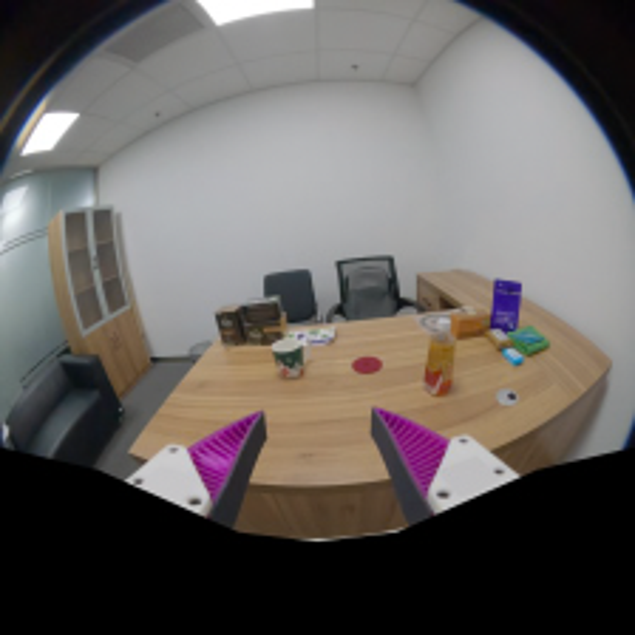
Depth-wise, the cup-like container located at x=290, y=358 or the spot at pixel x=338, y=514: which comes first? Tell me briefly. the cup-like container located at x=290, y=358
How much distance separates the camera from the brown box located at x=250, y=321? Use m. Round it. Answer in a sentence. The camera is 0.89 meters from the brown box located at x=250, y=321.
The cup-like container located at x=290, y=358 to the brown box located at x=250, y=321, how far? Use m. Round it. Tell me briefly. Around 0.30 meters.
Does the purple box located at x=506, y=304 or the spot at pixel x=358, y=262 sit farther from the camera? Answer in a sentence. It would be the spot at pixel x=358, y=262.
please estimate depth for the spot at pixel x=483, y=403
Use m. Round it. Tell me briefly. About 0.46 meters.
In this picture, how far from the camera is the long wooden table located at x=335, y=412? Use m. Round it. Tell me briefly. 0.54 meters from the camera.
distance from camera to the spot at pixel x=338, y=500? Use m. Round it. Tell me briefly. About 0.78 meters from the camera.
